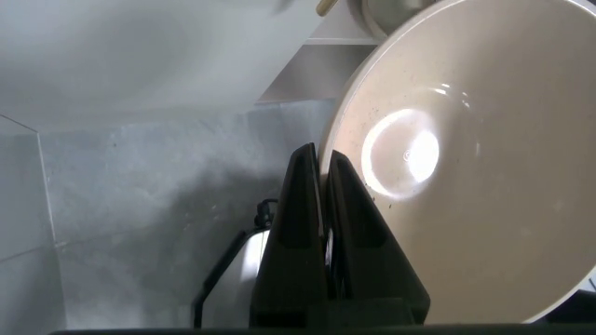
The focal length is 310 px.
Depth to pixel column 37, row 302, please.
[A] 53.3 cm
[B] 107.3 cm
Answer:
A
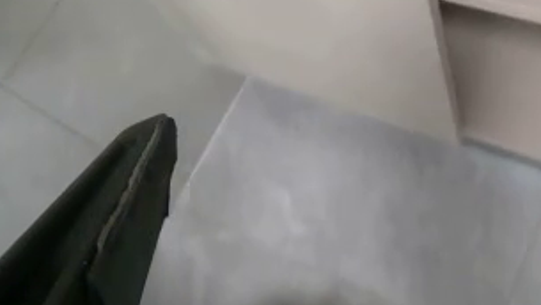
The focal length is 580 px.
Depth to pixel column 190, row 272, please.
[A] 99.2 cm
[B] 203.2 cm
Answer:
A
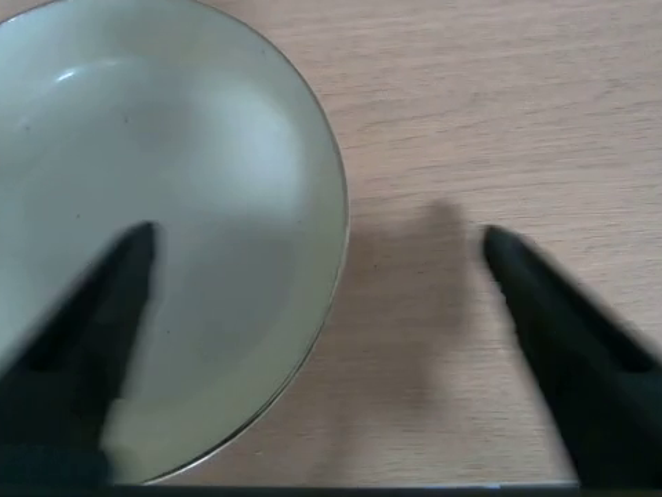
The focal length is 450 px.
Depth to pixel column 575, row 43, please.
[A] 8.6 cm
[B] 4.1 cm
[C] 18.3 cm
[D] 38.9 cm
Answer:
C
